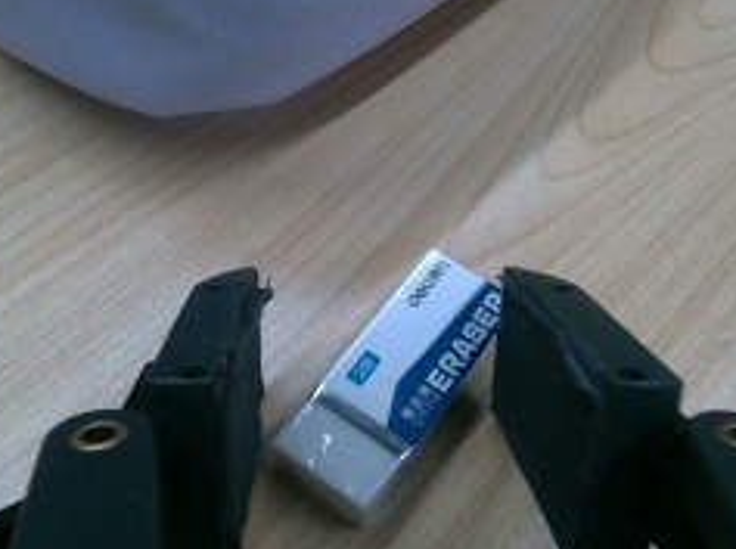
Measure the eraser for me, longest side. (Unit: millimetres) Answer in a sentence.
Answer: From one end to the other, the eraser is roughly 40 mm.
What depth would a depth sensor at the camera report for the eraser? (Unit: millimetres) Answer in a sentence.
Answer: The depth at the eraser is 104 mm.
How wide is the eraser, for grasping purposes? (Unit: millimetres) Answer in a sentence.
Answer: From the image, the width of the eraser is estimated at 18 mm.
